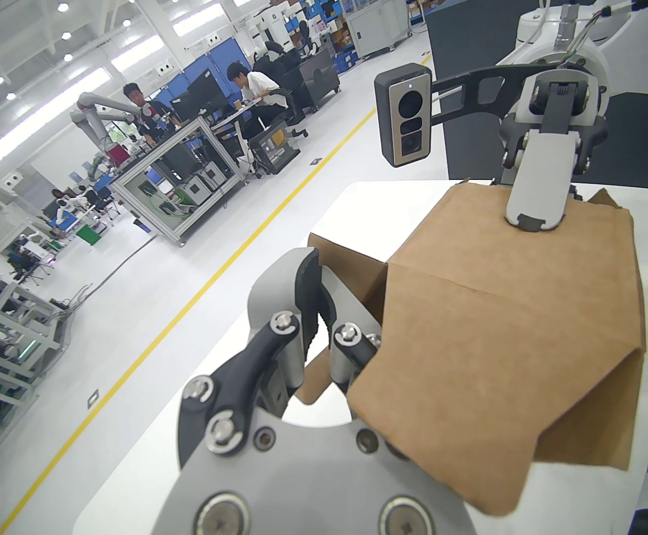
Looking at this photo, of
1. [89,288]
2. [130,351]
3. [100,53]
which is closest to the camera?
[130,351]

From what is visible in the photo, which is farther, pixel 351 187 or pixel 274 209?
pixel 274 209

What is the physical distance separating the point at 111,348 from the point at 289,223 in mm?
1968

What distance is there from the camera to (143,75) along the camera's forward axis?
5807 millimetres

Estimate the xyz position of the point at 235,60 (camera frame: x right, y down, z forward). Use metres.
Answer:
(-1.899, -4.975, 5.468)

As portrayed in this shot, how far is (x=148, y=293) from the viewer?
7.854ft

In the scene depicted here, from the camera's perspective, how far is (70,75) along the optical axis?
509.8 cm

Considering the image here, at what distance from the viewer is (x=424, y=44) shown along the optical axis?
3507 mm

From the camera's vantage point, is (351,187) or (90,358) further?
(90,358)

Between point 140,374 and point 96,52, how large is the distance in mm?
8099

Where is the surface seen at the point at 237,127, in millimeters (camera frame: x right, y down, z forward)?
(-881, -1599, 2663)

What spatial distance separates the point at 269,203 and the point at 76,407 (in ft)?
7.830

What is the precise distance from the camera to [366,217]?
546 mm

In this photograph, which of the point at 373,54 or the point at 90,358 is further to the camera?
the point at 373,54

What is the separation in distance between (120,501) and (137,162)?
281.7cm

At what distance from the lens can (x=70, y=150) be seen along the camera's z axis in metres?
5.498

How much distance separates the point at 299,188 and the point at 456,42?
1.702m

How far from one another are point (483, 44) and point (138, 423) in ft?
7.807

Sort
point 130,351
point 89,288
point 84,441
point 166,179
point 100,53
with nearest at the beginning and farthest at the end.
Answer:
point 84,441 < point 130,351 < point 166,179 < point 89,288 < point 100,53

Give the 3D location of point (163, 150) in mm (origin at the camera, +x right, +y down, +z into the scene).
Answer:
(-1567, -1233, 2417)

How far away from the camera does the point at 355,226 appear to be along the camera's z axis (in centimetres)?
54.3

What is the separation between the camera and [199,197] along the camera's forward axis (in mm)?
2711

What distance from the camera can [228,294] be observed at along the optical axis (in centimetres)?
175.7
